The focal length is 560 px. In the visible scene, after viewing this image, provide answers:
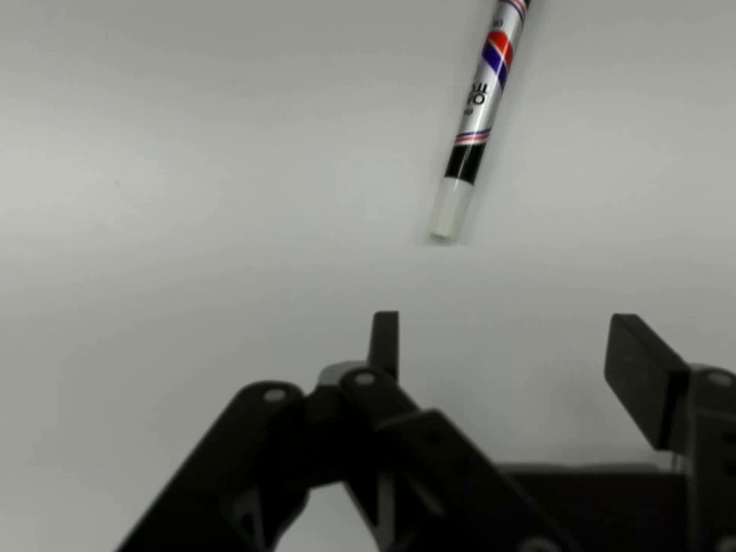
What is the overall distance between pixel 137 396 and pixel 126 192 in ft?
0.335

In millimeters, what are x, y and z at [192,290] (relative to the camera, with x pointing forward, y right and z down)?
(285, -86, 7)

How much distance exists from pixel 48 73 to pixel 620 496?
0.320m

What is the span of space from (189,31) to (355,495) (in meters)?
0.254

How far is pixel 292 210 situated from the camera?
28.1 cm

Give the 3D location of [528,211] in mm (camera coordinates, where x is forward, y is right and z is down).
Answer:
(269, 78, -32)

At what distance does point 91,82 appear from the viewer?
29.3 centimetres

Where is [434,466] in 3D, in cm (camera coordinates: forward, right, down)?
(8.7, 1.0, 3.0)

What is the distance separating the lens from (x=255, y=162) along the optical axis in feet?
0.932

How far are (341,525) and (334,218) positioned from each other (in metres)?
0.150

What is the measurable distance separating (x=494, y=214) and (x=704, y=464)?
0.641 ft

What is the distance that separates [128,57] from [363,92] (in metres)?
0.120

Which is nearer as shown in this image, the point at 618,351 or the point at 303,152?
the point at 618,351

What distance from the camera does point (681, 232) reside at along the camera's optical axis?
0.262 m

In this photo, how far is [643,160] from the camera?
265 mm

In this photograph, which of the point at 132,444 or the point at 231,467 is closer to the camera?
the point at 231,467

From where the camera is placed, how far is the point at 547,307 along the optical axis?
0.267 meters

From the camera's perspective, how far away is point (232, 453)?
9.8cm

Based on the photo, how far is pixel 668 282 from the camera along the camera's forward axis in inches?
10.30

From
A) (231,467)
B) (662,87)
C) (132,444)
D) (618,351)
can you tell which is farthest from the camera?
(132,444)

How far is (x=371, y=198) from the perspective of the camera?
0.278 m

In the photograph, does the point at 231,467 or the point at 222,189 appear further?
the point at 222,189

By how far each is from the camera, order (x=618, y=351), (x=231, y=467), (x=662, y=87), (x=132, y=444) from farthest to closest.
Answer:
(x=132, y=444)
(x=662, y=87)
(x=618, y=351)
(x=231, y=467)
